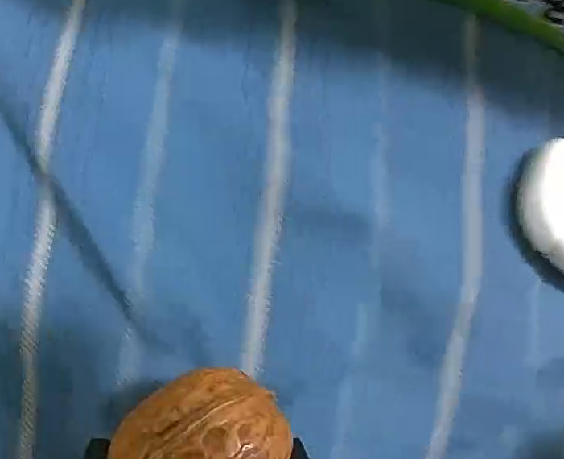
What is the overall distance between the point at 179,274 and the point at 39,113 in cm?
5.5

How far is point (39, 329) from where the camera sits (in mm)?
109

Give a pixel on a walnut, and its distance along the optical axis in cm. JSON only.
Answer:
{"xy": [199, 448], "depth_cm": 8.3}

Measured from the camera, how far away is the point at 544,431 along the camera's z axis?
133mm

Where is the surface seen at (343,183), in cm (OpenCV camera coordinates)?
(1.6, -1.2, 12.8)

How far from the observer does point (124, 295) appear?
11.4 centimetres

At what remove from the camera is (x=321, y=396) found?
12.1cm

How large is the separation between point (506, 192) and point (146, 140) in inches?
4.03

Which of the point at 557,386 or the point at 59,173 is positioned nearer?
the point at 59,173

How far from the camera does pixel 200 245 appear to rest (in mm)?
119

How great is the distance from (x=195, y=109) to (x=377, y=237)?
0.057 metres

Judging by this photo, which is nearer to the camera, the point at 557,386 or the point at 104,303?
the point at 104,303

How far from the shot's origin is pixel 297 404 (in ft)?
0.392

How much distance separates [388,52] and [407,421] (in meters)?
0.102

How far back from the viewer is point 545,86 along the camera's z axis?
145mm

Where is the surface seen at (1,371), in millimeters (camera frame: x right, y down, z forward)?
(-70, 34, 106)

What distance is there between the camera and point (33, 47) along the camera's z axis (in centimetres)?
11.5
